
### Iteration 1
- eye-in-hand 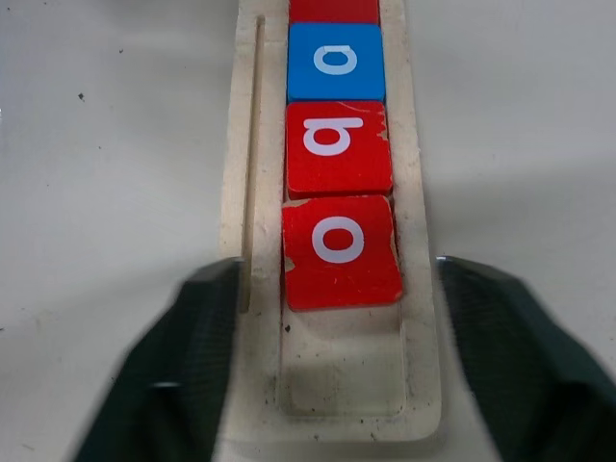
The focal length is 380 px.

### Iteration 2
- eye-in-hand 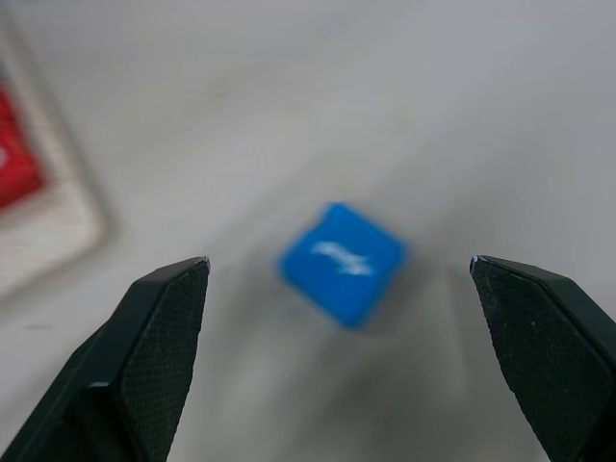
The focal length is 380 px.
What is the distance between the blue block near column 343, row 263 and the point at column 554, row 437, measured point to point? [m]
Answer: 0.065
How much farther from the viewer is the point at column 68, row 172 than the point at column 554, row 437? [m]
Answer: 0.081
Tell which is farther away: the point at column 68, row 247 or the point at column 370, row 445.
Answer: point at column 68, row 247
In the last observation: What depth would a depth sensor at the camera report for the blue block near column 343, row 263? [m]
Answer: 0.117
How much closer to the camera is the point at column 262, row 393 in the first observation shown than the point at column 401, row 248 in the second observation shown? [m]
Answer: 0.024
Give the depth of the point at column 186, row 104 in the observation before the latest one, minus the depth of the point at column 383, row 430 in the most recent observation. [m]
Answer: 0.023
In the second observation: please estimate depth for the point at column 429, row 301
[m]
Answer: 0.123
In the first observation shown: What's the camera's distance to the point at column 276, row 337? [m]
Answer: 0.101
